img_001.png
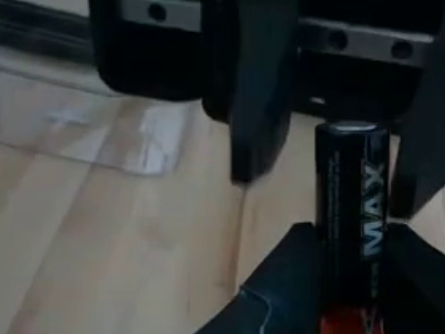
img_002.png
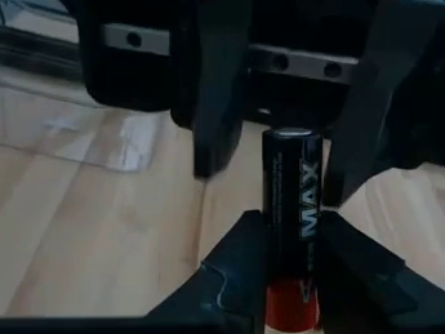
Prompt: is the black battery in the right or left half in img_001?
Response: right

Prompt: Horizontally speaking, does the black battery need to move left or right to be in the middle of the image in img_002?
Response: left

